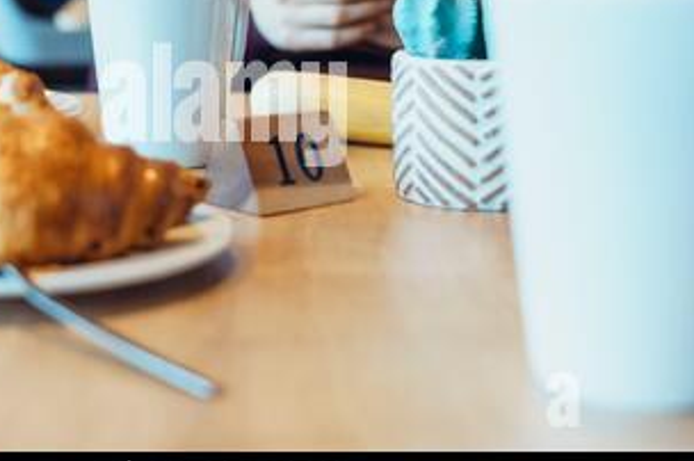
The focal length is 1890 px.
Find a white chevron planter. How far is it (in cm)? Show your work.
Position in the image: (448, 133)
Edge pixels: (430, 60), (466, 208)
Apparent span = √((466 − 430)² + (208 − 60)²) = 152 px
Actual span ≈ 7.8 cm
Depth = focal length × actual span ÷ apparent span = 1890 × 7.8 ÷ 152 = 97.0 cm
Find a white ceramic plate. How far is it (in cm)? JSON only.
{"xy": [62, 279], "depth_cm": 78.1}
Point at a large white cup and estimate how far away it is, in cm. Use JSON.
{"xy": [165, 53], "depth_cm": 104.9}
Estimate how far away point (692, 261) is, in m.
0.71
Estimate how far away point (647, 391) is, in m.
0.71
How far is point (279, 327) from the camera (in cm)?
78.6
